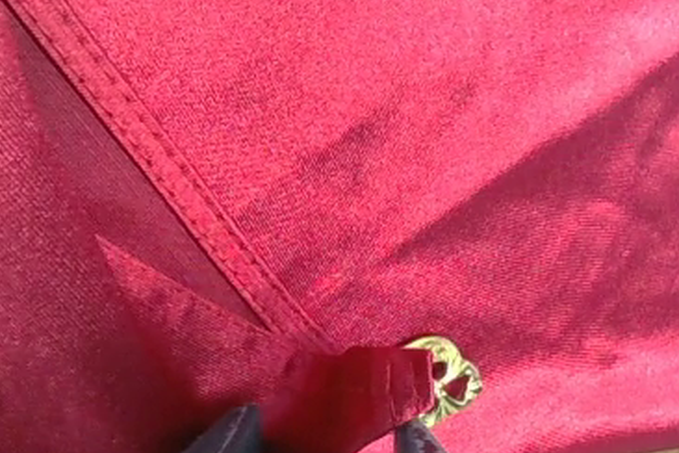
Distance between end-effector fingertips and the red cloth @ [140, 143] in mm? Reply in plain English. Approximately 66 mm.
